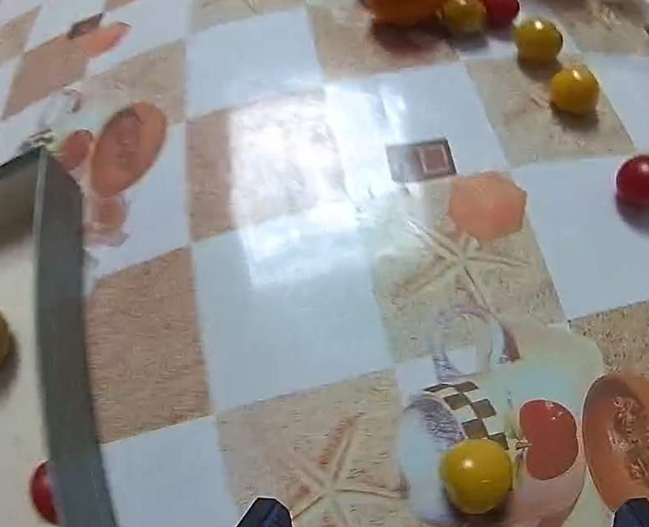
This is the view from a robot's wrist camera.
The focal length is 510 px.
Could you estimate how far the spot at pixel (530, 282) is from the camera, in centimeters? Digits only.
17.0
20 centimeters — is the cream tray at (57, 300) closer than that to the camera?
yes
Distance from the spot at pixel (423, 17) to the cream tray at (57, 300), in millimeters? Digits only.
194
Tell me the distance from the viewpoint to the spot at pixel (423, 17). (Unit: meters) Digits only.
0.221
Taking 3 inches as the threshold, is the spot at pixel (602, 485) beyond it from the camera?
yes
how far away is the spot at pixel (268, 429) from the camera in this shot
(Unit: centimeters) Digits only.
16.0
